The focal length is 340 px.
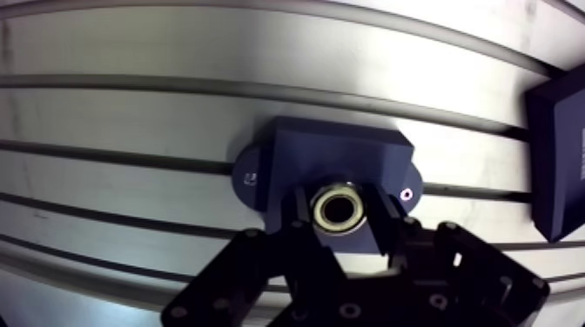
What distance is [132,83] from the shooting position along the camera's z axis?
0.603 ft

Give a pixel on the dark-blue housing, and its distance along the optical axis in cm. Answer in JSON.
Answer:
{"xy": [335, 161], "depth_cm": 17.3}

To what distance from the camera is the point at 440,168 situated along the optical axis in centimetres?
20.3

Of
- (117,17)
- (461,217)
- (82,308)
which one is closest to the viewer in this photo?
(117,17)

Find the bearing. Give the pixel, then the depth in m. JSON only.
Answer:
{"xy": [338, 209], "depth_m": 0.180}

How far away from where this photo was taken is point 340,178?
0.573 feet

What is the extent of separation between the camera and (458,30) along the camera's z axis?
0.163 metres

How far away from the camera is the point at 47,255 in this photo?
0.793 ft

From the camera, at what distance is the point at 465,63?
0.171 m

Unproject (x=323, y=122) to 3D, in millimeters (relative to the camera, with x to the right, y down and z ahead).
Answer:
(24, -25, 184)

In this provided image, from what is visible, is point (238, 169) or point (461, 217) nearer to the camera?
point (238, 169)

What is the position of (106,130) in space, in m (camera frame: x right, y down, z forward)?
(-0.109, -0.023, 0.190)

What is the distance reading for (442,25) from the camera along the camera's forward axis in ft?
0.533

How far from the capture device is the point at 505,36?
0.161m

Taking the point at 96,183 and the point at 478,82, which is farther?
the point at 96,183

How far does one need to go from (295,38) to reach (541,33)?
6.59 inches

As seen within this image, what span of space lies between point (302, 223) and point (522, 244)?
243 millimetres

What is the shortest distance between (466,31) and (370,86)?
0.230ft

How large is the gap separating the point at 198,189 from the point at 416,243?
0.462 ft
